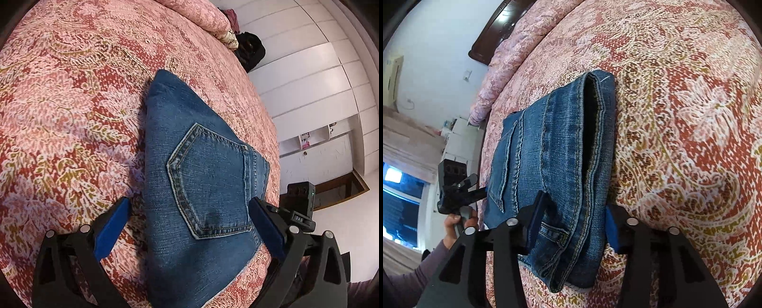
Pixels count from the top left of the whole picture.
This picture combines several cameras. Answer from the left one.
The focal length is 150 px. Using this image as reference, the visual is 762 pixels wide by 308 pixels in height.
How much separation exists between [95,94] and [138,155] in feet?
0.22

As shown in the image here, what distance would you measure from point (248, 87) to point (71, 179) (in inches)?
40.77

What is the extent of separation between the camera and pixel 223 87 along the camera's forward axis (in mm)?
366

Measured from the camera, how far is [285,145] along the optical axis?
240.2 cm

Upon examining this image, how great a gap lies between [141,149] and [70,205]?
74 millimetres

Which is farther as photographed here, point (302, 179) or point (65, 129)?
point (302, 179)

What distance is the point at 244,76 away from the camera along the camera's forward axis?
3.117 feet

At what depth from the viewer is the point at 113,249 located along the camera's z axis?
0.244ft

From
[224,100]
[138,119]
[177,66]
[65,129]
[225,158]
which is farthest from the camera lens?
[224,100]

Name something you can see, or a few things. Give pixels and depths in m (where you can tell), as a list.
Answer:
- white wardrobe (308, 82)
- black bag (251, 49): 1.484 m
- folded blue jeans (201, 177)
- red paisley bedspread (70, 118): 0.077 m
- rolled pink quilt (201, 14)

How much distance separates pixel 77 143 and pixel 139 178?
56mm

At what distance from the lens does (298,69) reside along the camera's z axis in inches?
55.72

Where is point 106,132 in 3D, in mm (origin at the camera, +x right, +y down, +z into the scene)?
(-63, -20, 98)

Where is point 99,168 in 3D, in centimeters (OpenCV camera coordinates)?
(-6.2, 0.6, 8.7)

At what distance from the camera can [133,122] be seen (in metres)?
0.12

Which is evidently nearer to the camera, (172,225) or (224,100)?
(172,225)

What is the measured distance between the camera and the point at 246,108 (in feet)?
1.60

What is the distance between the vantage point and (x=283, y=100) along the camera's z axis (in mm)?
1790
